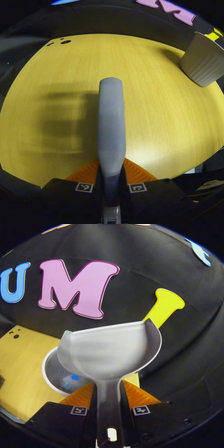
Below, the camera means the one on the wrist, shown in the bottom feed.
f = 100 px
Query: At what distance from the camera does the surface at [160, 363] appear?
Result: About 25.2 in
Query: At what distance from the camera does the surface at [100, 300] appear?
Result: About 14.8 in
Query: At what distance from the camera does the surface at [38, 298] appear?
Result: About 14.3 in
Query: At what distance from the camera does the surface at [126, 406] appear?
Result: About 2.8 in
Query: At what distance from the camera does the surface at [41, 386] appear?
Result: About 14.0 in
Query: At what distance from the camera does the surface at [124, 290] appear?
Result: About 13.4 in
